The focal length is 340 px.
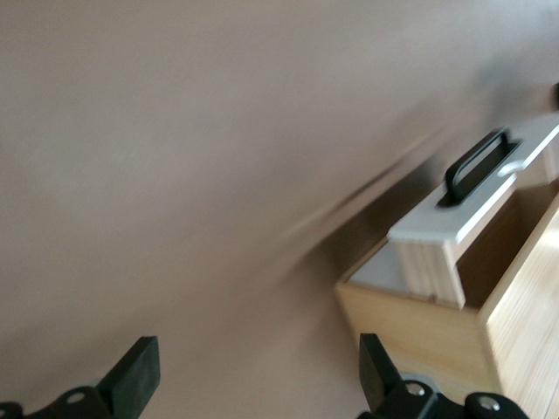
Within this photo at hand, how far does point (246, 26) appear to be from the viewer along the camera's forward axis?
15.45 inches

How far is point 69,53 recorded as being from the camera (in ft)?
0.958

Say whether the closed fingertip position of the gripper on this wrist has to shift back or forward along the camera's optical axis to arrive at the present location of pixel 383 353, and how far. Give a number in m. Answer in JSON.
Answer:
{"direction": "back", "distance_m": 0.035}

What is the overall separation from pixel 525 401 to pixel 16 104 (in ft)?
1.928

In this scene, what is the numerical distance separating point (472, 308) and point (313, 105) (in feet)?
1.011

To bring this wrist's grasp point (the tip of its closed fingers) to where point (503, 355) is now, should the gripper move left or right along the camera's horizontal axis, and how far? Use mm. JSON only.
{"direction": "right", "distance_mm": 240}

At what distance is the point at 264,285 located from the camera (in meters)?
0.417

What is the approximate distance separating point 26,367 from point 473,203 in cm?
44.9

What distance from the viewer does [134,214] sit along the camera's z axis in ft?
1.072

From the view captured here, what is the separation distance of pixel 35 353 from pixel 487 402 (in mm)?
332

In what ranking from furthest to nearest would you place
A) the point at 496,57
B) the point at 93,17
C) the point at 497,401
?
the point at 496,57
the point at 93,17
the point at 497,401

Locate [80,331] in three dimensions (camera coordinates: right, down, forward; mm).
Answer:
(-181, 106, 302)

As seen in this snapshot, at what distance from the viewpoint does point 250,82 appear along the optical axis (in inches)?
15.65

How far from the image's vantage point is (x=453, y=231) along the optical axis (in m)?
0.327

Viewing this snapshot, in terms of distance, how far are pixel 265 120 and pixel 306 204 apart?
0.121 m

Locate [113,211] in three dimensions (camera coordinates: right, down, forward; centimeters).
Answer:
(-15.8, -0.2, 31.5)

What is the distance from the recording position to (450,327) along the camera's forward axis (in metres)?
0.356

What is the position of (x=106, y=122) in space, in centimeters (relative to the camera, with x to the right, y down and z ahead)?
(-16.2, -8.4, 31.1)

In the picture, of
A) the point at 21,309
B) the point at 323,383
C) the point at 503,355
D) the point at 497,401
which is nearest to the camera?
the point at 497,401

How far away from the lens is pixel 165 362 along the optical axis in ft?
1.140

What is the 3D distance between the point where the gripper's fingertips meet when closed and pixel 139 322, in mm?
217

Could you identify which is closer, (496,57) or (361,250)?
(361,250)

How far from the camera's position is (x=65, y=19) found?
11.41 inches

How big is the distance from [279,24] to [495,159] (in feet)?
1.068

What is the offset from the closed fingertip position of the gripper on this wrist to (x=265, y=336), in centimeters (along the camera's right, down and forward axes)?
(-1.1, 9.1, 25.5)

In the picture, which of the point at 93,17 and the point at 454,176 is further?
the point at 454,176
